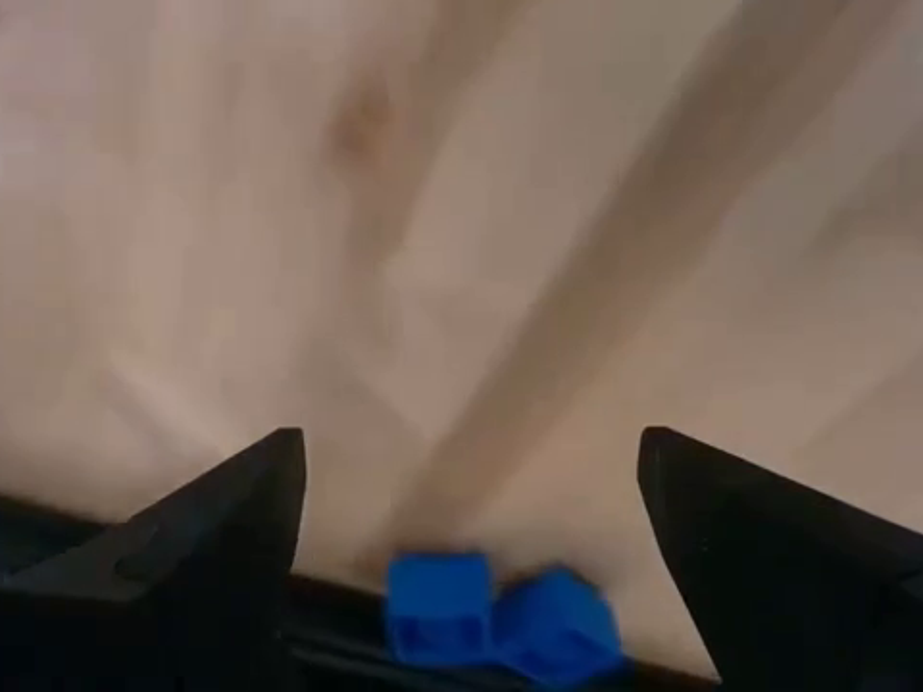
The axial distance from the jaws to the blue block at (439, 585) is 0.071 meters.
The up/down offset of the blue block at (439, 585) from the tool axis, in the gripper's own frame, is 0.088 meters down.
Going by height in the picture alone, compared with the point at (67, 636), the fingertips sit higher.
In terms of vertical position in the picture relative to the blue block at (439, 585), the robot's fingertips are further up.
